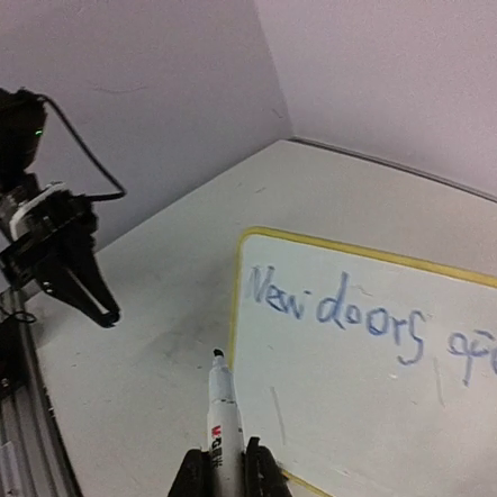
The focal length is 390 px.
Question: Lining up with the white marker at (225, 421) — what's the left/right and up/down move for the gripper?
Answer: left 0.1 inches, then up 0.2 inches

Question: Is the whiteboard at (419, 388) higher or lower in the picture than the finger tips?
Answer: higher

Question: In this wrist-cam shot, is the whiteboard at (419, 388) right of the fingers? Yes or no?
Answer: yes

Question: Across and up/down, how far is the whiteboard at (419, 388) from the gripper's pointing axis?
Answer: right 4.8 inches, then down 3.0 inches

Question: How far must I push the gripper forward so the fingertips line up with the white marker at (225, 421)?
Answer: 0.5 inches

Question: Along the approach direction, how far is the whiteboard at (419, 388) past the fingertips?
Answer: 4.1 inches

